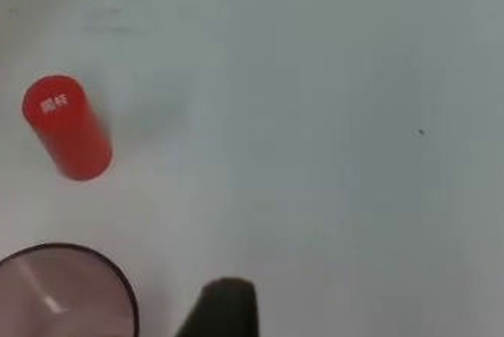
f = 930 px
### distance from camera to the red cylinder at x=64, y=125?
0.43 metres

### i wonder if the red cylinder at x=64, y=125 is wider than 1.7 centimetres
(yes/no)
yes

